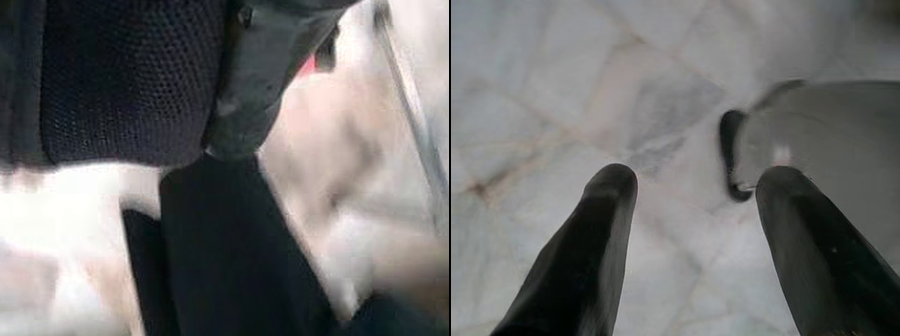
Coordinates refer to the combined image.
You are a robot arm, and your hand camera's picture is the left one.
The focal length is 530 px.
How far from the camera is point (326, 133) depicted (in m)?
1.067

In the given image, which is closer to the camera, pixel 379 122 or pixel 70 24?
pixel 70 24

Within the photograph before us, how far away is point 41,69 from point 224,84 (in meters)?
0.025

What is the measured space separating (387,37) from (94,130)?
90.6 centimetres

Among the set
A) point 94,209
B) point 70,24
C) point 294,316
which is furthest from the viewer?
point 94,209

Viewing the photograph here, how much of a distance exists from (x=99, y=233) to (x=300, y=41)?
1.048m

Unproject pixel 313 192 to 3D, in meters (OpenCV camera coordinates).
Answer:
(0.192, 0.055, 1.162)

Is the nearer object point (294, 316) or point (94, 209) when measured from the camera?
point (294, 316)

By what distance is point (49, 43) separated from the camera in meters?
0.067

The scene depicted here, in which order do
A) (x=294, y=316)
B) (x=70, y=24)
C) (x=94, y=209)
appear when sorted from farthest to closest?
(x=94, y=209) → (x=294, y=316) → (x=70, y=24)

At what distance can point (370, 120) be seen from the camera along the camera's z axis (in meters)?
1.082

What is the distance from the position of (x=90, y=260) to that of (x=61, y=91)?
109.6 cm

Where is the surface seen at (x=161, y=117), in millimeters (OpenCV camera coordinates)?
(-9, -7, 73)

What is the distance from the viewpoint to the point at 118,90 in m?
0.069

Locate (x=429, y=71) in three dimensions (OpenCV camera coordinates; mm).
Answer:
(395, -187, 1050)

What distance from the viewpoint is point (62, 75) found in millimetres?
70

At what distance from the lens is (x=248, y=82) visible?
0.239ft

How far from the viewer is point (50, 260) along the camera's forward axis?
3.535 feet

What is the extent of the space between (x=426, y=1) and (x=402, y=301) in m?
0.617

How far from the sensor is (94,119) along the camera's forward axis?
2.87 inches

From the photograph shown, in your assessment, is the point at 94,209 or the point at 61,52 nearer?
the point at 61,52

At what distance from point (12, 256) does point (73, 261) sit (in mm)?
126

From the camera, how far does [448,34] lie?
100.5 centimetres
